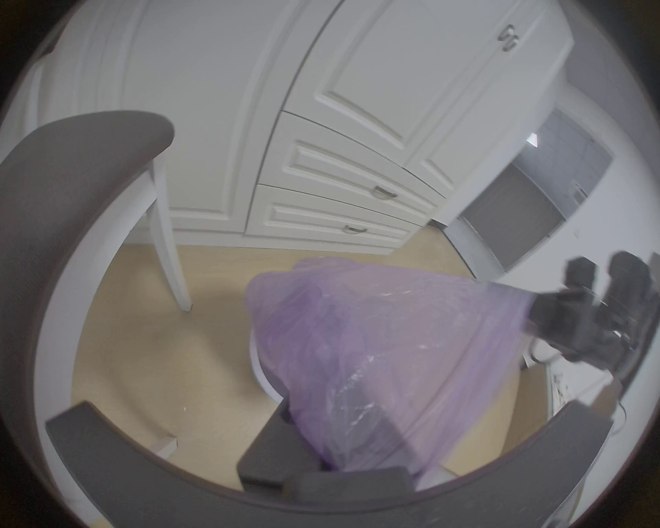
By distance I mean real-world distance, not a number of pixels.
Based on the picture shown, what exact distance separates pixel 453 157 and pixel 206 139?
0.749 meters

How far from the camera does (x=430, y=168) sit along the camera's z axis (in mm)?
526

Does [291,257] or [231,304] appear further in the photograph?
[291,257]

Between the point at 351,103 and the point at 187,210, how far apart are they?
47.6cm

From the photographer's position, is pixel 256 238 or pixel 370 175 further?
pixel 256 238

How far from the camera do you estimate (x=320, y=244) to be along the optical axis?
721 millimetres

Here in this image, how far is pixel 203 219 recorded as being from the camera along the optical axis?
423mm

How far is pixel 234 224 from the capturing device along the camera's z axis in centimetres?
48.5

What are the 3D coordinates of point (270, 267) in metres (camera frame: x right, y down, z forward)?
(-0.207, 0.008, 0.606)

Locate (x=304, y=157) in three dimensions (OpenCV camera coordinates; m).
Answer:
(-0.060, -0.257, 0.387)

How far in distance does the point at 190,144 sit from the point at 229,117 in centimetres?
9.9

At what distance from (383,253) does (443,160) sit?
56.3 centimetres

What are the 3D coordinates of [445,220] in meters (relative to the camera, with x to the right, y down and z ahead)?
(1.467, -0.572, 1.986)

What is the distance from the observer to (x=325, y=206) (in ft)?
1.786

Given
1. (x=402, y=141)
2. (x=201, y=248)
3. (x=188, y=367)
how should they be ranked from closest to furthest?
(x=188, y=367) → (x=402, y=141) → (x=201, y=248)

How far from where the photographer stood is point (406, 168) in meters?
0.501

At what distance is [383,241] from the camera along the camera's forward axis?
851mm

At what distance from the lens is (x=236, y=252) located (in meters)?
0.565

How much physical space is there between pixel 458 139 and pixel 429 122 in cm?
17.1

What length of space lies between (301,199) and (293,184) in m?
0.060

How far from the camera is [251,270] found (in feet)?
1.825

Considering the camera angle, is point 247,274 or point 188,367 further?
point 247,274

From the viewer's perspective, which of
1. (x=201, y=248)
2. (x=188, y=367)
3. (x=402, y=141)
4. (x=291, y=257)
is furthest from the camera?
(x=291, y=257)
